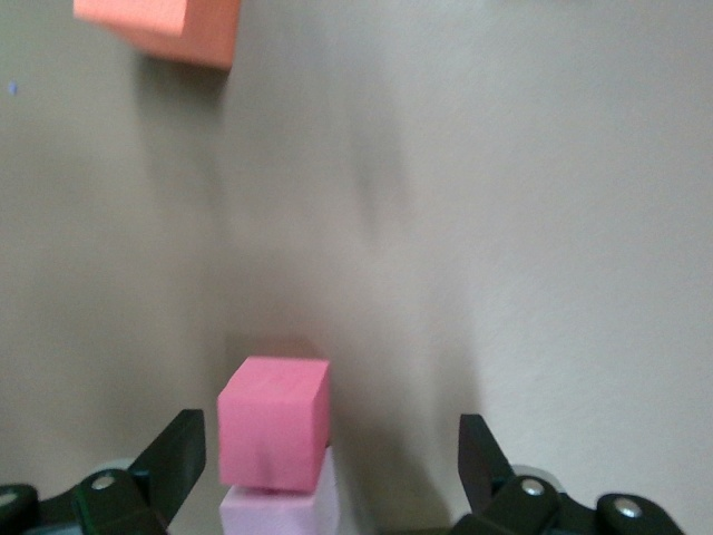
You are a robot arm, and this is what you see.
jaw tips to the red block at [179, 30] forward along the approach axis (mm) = 65
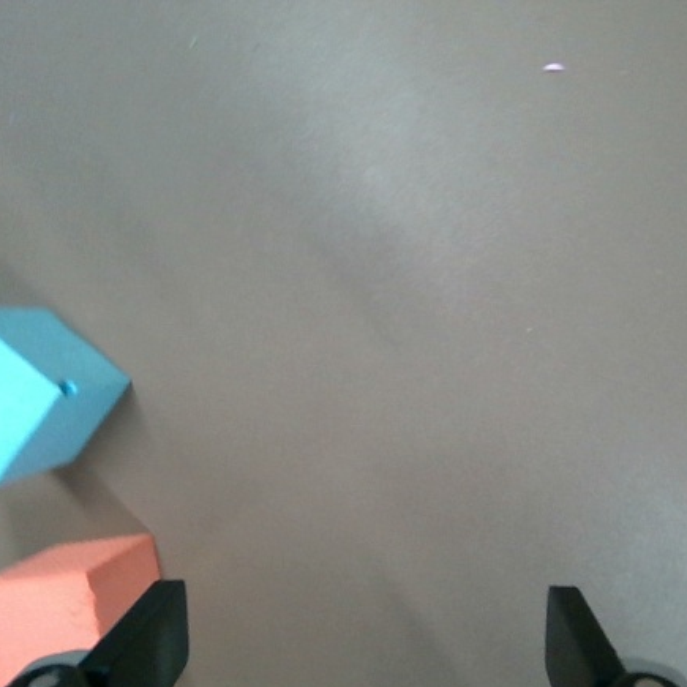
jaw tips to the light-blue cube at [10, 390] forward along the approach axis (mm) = 115
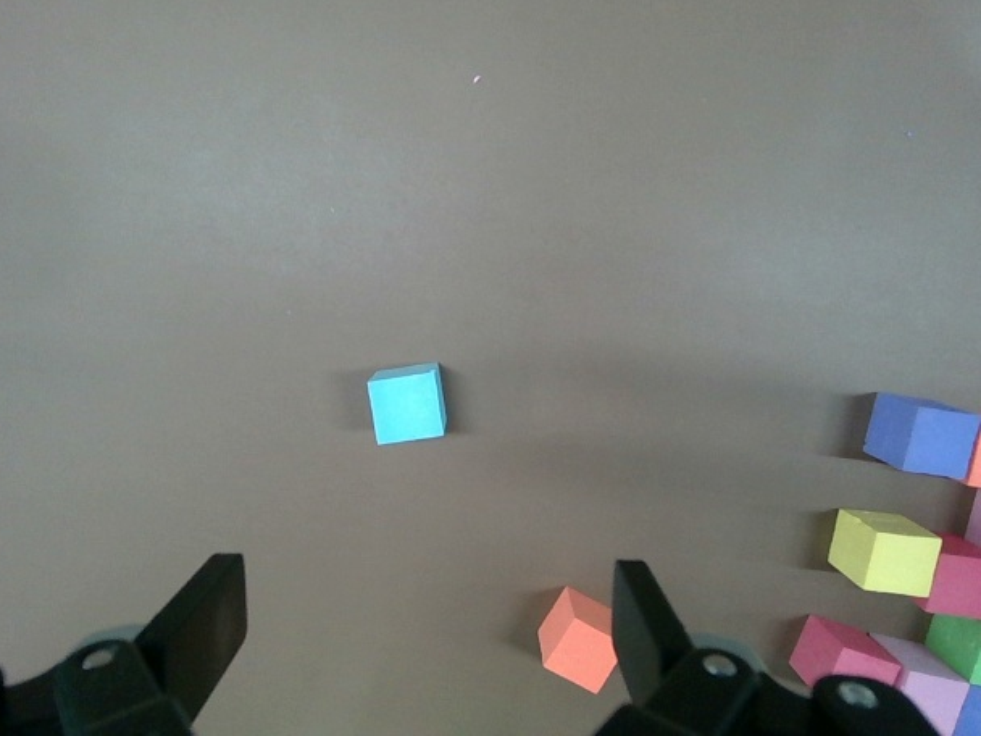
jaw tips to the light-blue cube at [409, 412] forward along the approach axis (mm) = 399
